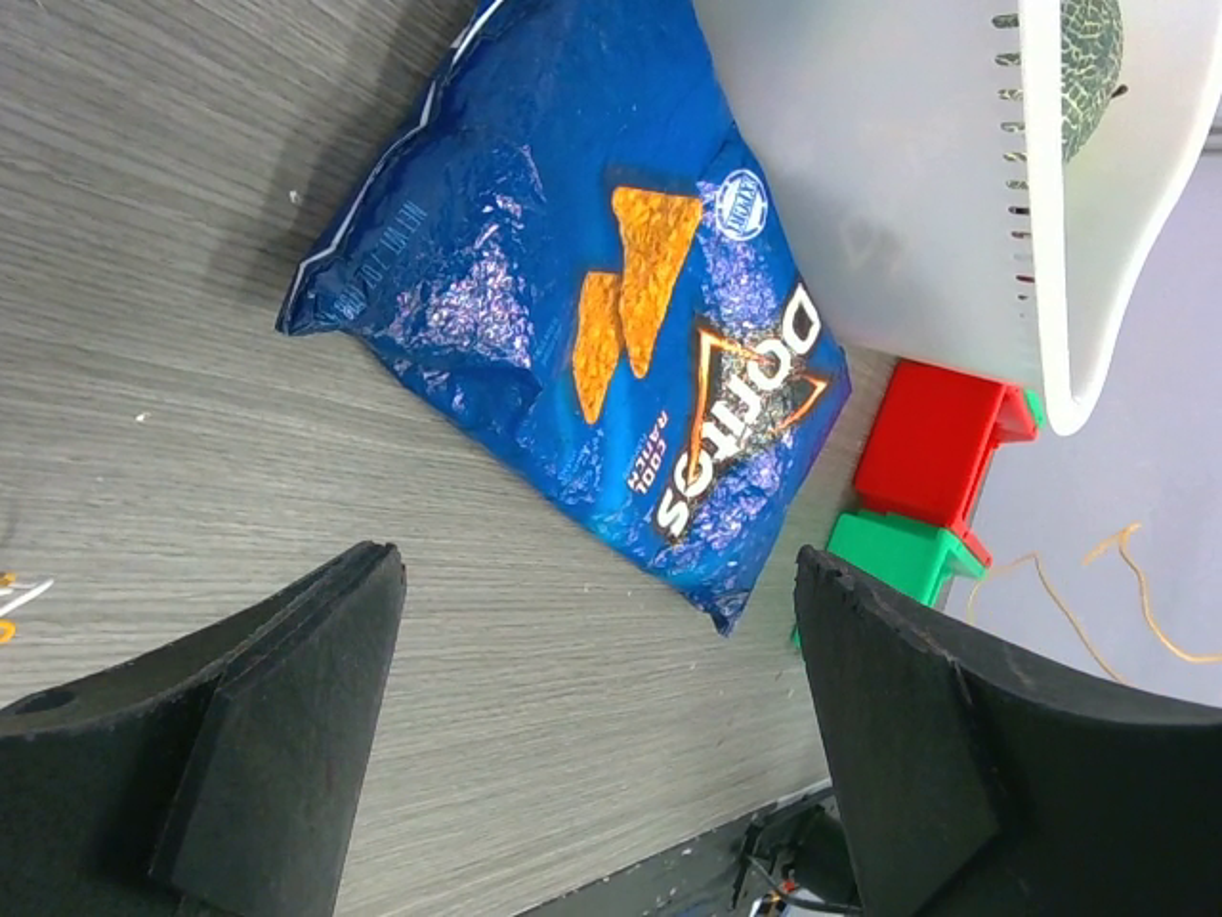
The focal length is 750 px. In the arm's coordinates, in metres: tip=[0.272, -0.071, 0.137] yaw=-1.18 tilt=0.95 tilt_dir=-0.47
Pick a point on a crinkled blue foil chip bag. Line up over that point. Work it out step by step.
Crinkled blue foil chip bag: at (592, 325)
Spot straight below the gripper: (303, 436)
Offset right in the picture ≈ 0.100 m
Offset up in the picture ≈ 0.027 m
Picture right, in the arm's axes = (cos(yaw), sin(yaw)) = (cos(-1.18), sin(-1.18)) = (0.381, -0.925)
Picture up, in the arm's axes = (-sin(yaw), cos(yaw)) = (0.925, 0.381)
Move = offset right * picture right + offset up * picture up = 0.100 * (0.381, -0.925) + 0.027 * (0.925, 0.381) = (0.063, -0.082) m
Goal = tip + move = (0.272, -0.071) + (0.063, -0.082) = (0.335, -0.153) m
Length of the move = sqrt(0.063^2 + (-0.082)^2) = 0.103 m
Already lined up (within 0.02 m)? 0.103 >= 0.02, so no
